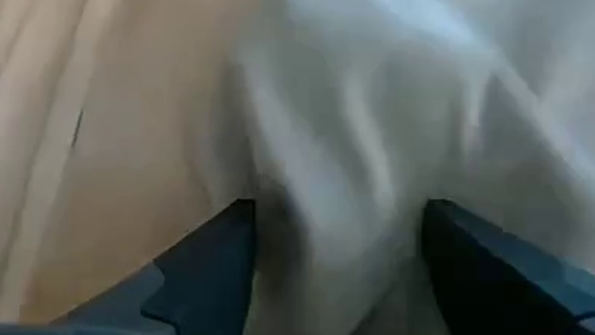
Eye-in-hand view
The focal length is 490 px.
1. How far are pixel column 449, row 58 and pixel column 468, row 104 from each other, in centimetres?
1.2cm
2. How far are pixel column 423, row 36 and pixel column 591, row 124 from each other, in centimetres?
5.1cm
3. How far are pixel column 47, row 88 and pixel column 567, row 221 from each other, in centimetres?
12.9cm
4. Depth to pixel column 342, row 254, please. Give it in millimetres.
105mm
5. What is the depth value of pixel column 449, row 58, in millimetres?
113mm
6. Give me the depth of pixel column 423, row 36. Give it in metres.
0.115m
